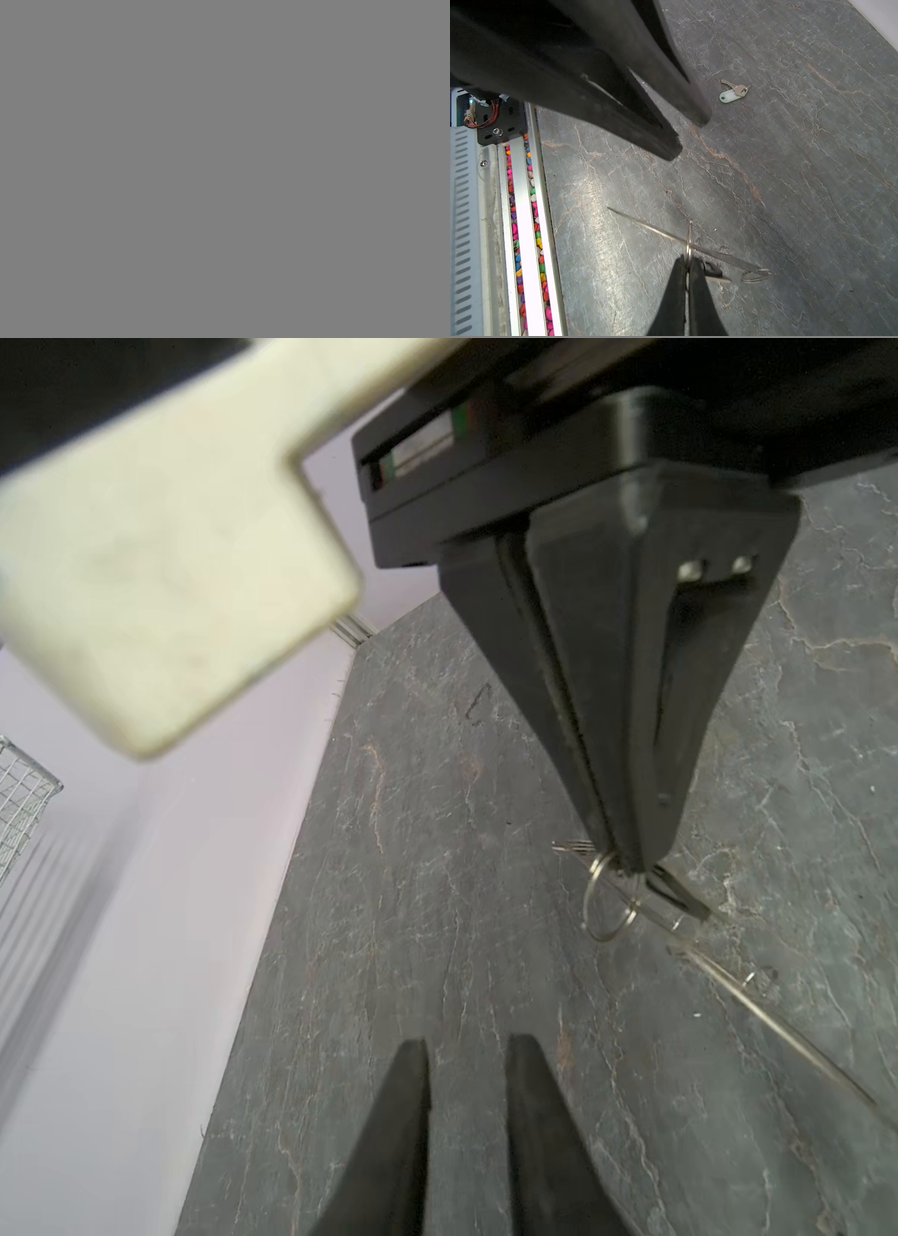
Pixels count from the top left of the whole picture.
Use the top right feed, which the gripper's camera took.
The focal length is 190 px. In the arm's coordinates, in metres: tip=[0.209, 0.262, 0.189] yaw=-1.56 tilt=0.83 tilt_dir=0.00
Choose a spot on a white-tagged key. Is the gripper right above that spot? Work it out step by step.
White-tagged key: at (733, 90)
Going straight down, the gripper lands at: (683, 269)
Gap right in the picture ≈ 0.095 m
Gap up in the picture ≈ 0.251 m
Picture right, in the arm's axes = (cos(yaw), sin(yaw)) = (cos(-1.56), sin(-1.56)) = (0.011, -1.000)
Picture up, in the arm's axes = (-sin(yaw), cos(yaw)) = (1.000, 0.011)
Move = gap right × picture right + gap up × picture up = 0.095 × (0.011, -1.000) + 0.251 × (1.000, 0.011) = (0.252, -0.092) m
Goal = tip + move = (0.209, 0.262) + (0.252, -0.092) = (0.461, 0.170) m
Distance to move = √(0.252² + (-0.092)²) = 0.268 m
Lined up (within 0.02 m)? 0.268 ≥ 0.02, so no
